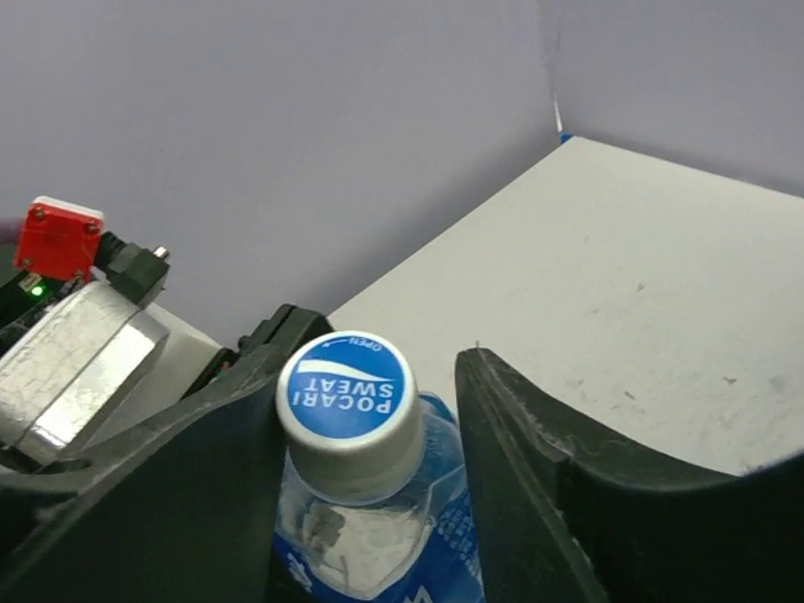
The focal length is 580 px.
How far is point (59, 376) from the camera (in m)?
0.14
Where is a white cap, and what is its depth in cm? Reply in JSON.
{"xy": [349, 408], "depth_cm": 11.5}
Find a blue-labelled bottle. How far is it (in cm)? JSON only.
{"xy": [376, 540], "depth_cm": 14.8}
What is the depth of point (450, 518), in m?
0.15
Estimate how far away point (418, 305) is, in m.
0.78
